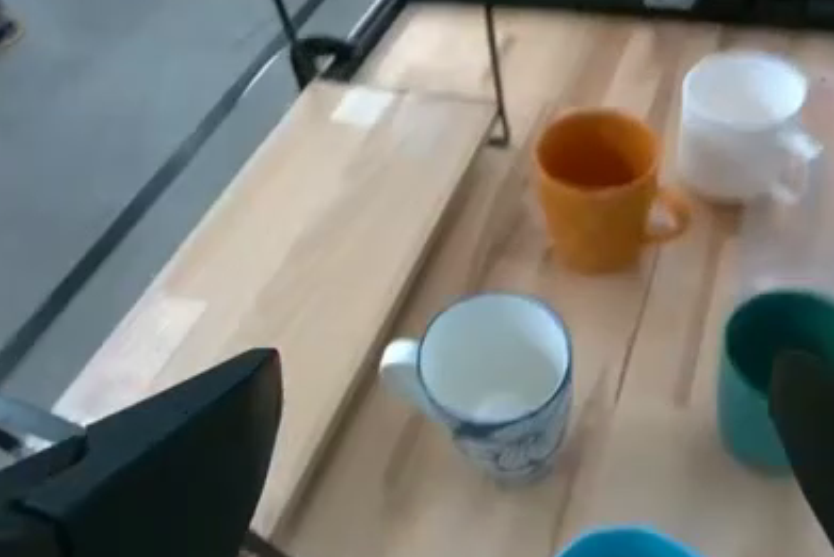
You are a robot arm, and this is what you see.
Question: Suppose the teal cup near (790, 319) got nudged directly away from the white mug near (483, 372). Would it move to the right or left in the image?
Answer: Right.

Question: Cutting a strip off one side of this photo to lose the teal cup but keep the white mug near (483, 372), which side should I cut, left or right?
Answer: Right.

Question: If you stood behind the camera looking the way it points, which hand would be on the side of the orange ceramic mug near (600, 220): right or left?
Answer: Right.

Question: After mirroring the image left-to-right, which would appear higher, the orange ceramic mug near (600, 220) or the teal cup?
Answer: The orange ceramic mug.

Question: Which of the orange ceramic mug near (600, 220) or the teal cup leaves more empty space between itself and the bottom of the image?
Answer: The orange ceramic mug.

